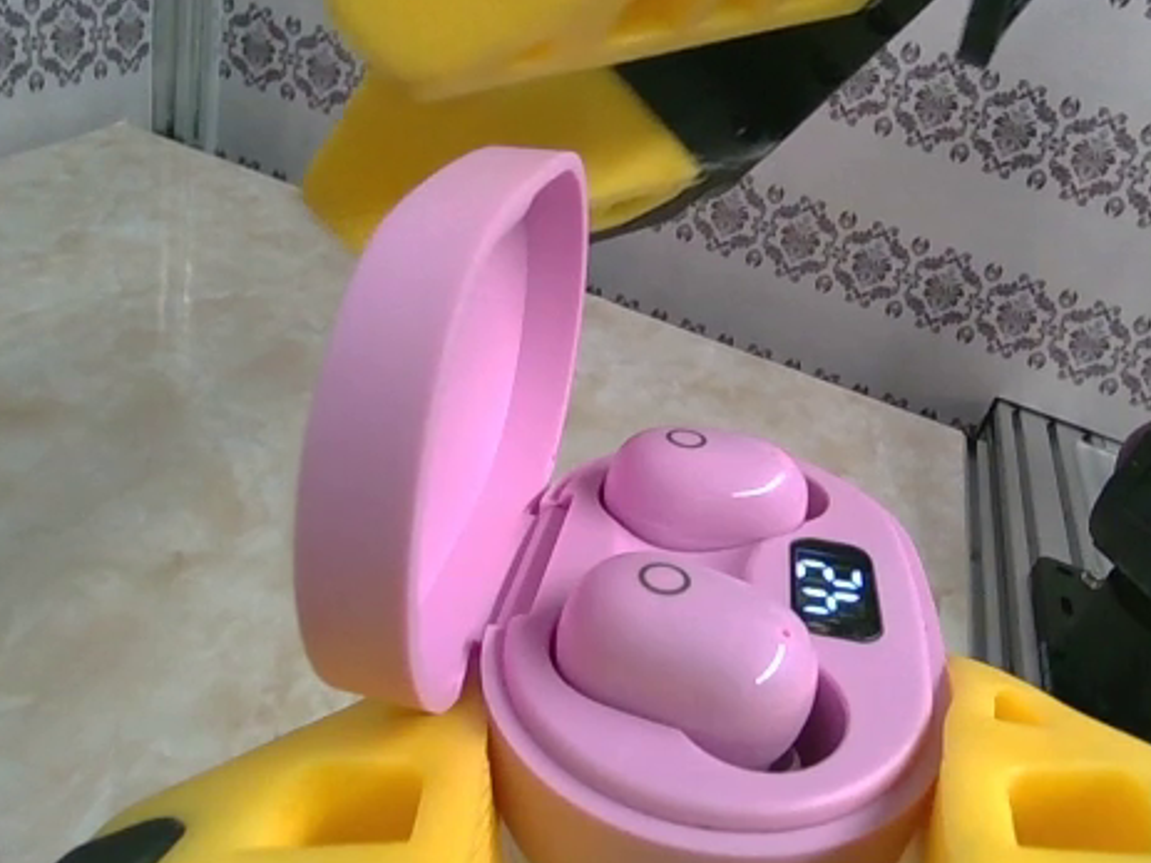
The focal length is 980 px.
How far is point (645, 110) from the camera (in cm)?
16.5
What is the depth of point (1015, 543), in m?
0.615
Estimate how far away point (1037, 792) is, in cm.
6.9
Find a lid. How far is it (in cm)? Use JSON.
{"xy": [441, 394], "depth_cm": 6.2}
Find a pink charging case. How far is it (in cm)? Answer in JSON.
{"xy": [441, 555], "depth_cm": 8.4}
